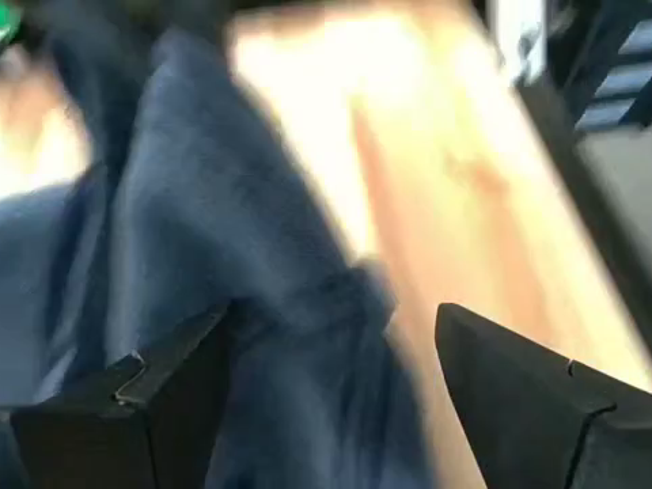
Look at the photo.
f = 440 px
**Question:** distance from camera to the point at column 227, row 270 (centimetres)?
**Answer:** 10.6 centimetres

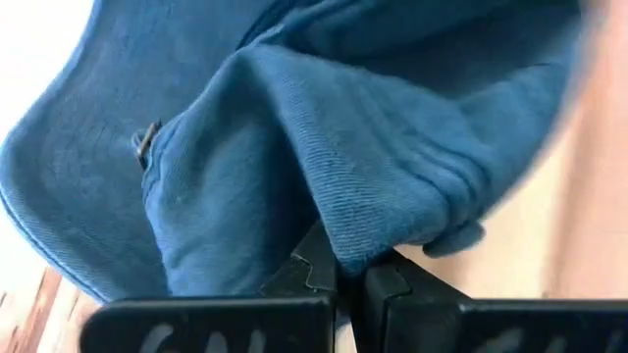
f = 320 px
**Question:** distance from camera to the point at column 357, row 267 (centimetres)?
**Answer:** 7.4 centimetres

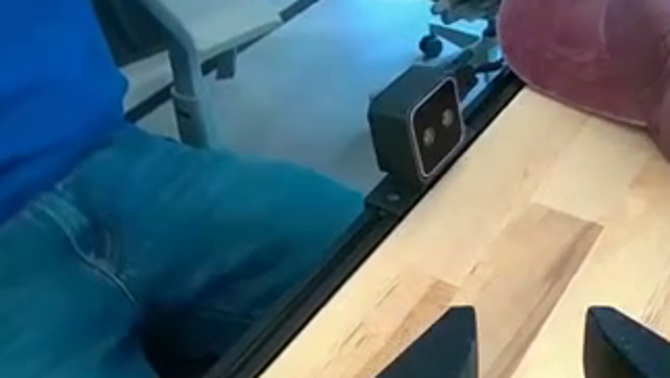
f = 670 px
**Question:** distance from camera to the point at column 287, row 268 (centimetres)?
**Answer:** 66.5 centimetres

